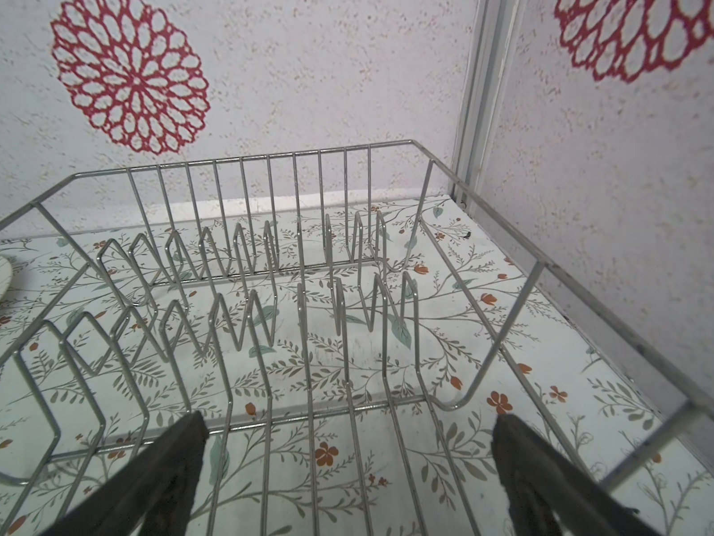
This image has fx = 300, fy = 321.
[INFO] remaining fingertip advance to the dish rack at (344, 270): 24.1 centimetres
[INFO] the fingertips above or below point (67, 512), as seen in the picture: above
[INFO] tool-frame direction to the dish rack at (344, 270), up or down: down
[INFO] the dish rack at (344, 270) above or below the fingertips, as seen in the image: above
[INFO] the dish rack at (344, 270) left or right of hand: left
